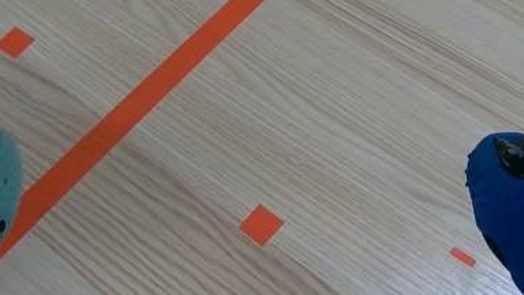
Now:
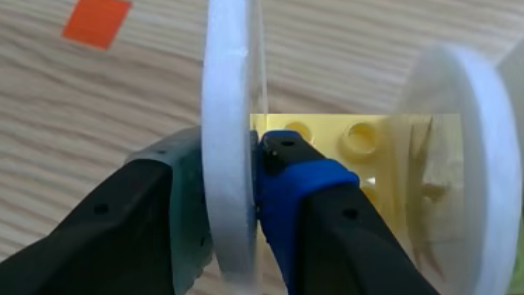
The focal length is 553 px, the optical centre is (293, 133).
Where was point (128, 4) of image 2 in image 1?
[281, 223]
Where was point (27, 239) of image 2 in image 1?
out of view
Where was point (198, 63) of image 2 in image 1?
[310, 274]
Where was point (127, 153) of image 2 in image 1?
out of view
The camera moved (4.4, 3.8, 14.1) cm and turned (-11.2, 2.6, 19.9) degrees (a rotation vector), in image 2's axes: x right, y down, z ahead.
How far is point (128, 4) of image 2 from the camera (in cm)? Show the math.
Same point in image 1: (281, 223)
Lens distortion: small
With the camera's turn undone = (281, 223) rotated by (11.2, -2.6, -19.9) degrees = (269, 119)
Shift in x = 269 - 128 = 141 px
Pixels from centre = 269 - 293 = -24 px
Depth = (focal length · move right - pixels from centre · move ahead) / shift = (553 · 4.4 - (-24) · 14.1) / 141 = (2433.2 - (-338.4)) / 141 = 2771.6 / 141 = 19.7 cm
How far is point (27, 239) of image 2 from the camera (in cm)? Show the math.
Same point in image 1: out of view, so can't triangulate
Depth by eye ≈ 17.3 cm
